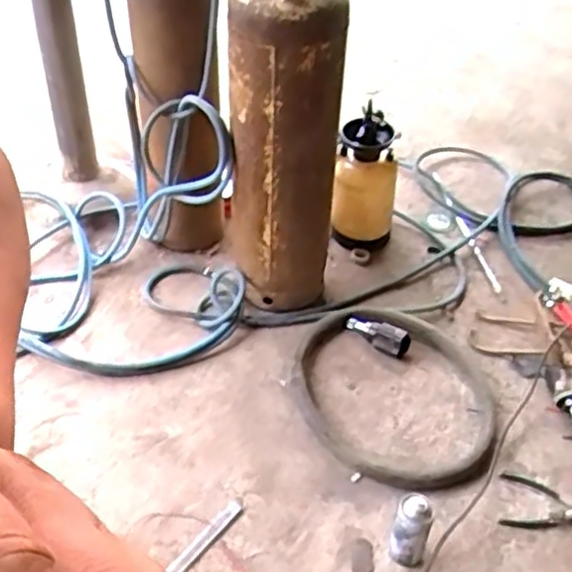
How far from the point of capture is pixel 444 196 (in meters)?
2.378

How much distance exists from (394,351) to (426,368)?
0.305ft

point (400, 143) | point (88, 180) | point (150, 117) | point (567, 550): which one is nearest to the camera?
point (567, 550)

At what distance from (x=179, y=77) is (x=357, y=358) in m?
0.827

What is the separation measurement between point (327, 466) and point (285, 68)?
873 mm

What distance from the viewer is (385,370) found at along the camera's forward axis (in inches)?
71.20

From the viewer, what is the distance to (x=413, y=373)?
1819 mm

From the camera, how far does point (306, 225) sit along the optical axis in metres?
1.789

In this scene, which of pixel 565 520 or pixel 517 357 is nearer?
pixel 565 520

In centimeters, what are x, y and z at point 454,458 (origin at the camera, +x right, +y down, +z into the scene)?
(37.7, 38.6, 165.3)

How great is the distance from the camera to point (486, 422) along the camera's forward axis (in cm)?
172.1

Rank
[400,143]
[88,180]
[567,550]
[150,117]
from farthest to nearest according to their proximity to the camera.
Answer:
[400,143], [88,180], [150,117], [567,550]

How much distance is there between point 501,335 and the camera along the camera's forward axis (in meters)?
1.923

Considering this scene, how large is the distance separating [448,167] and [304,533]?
4.581 ft

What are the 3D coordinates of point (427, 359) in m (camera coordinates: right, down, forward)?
(0.359, 0.186, 1.847)

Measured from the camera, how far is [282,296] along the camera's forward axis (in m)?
1.885

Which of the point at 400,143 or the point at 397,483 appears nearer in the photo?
the point at 397,483

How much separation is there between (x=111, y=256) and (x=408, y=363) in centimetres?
87.4

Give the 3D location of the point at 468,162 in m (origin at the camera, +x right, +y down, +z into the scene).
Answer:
(0.639, -0.437, 2.495)

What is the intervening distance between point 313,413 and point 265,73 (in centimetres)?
77.9

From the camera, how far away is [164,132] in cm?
173.8

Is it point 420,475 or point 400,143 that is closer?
point 420,475

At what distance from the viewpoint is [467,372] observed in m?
1.822
